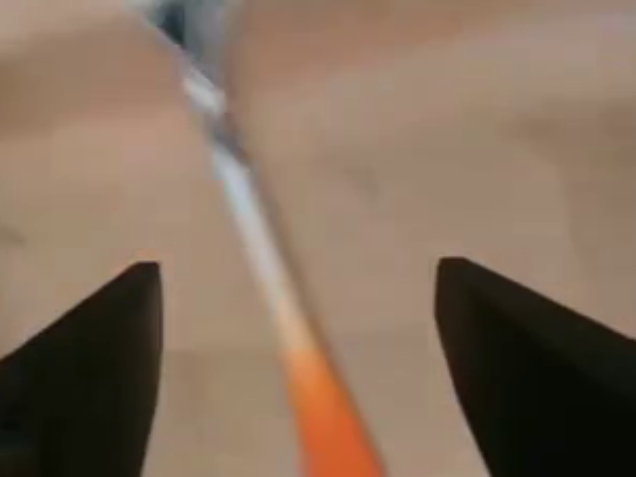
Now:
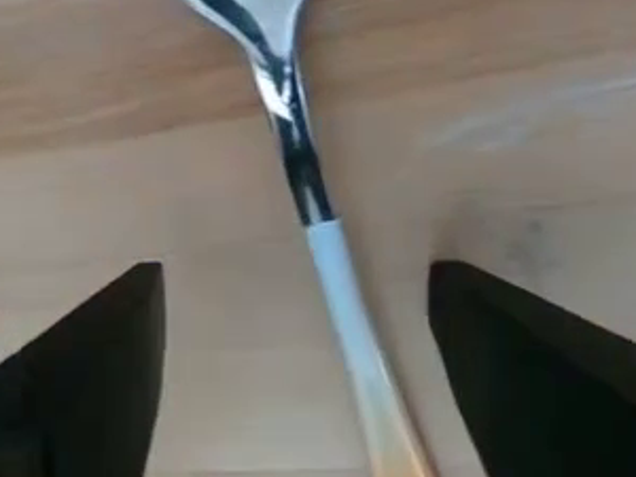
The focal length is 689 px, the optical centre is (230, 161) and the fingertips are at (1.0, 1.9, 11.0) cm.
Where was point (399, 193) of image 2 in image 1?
[286, 141]
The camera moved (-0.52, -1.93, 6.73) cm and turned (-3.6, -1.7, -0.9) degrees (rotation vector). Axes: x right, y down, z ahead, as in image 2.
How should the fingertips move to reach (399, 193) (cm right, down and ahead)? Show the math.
Match in image 1: (286, 141)
Lens distortion: small
Without the rotation = (286, 141) rotated by (3.6, 1.7, 0.9) degrees = (308, 98)
Parallax in y = 98 - 193 = -95 px
Pixels from centre = 98 - 161 = -63 px
Depth = (focal length * move down - pixels from centre * move ahead) / parallax = (689 * (-1.93) - (-63) * 6.73) / (-95) = (-1329.77 - (-423.99)) / (-95) = -905.78 / (-95) = 9.5 cm
Right of the camera = (x - centre x) * depth / focal length = (399 - 230) * 9.5 / 689 = 2.3 cm
Down from the camera = (y - centre y) * depth / focal length = (193 - 161) * 9.5 / 689 = 0.4 cm
Offset = (right, down, depth) - fingertips = (2.3, 0.4, 9.5) - (1.0, 1.9, 11.0) = (1.3, -1.5, -1.5) cm
Between the fingers? no
